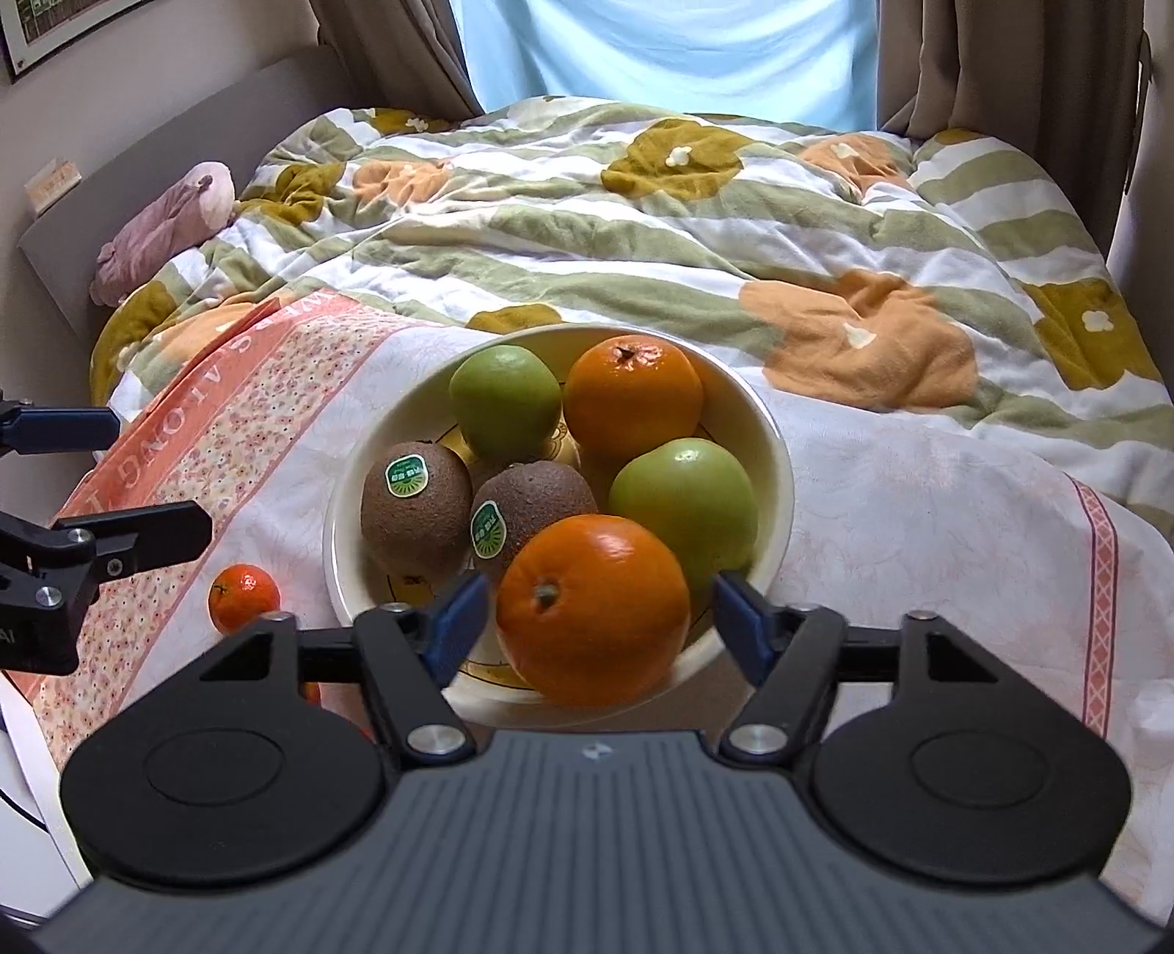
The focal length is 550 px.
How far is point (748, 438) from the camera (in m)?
0.23
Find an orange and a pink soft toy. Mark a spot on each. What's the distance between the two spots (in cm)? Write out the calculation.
Orange: at (632, 400), depth ≈ 22.4 cm
Pink soft toy: at (166, 227), depth ≈ 82.3 cm
Gap across the image ≈ 102.7 cm
Depth gap = 82.3 − 22.4 = 59.9 cm
Distance = √(gap across the image² + depth gap²) = √(102.7² + 59.9²) = 118.9 cm
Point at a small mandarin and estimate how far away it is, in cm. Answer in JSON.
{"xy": [243, 596], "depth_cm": 21.5}
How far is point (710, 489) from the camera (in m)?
0.18
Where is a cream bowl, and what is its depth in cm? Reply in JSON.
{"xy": [771, 439], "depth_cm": 21.6}
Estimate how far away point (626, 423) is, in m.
0.23
